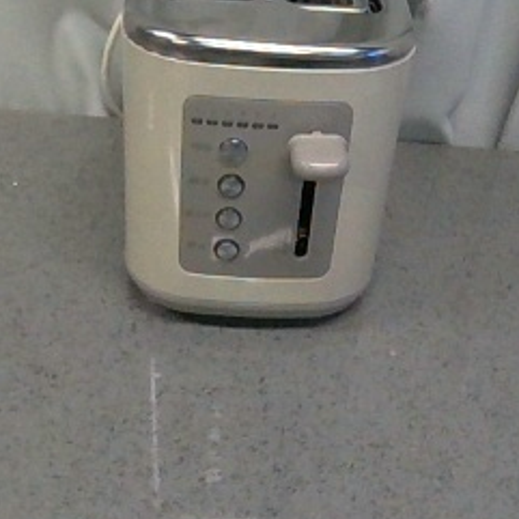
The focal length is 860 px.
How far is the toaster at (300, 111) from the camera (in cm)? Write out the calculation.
Real span: about 14.2 cm
Opposite edges: (123, 111), (399, 111)
Span in the image = 399 - 123 = 276 px
Distance from the camera = focal length * real span / span in the image = 860 * 14.2 / 276 = 44.2 cm
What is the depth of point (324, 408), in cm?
46.4
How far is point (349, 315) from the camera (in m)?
0.53
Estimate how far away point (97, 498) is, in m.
0.41
